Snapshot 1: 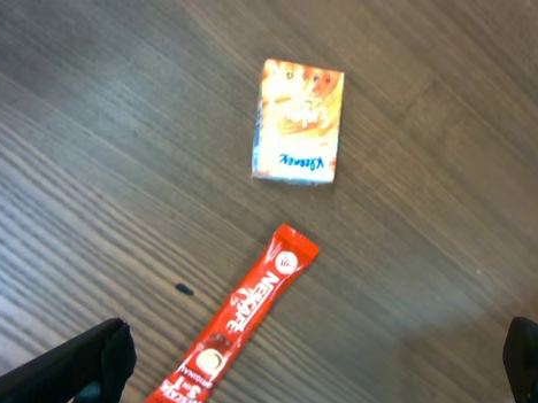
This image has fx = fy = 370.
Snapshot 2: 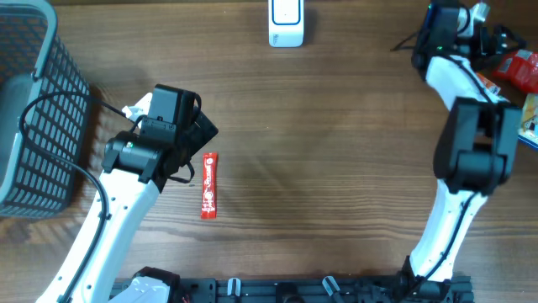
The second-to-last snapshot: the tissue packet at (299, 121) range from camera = 23.9 cm
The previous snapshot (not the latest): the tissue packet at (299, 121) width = 5.3 cm
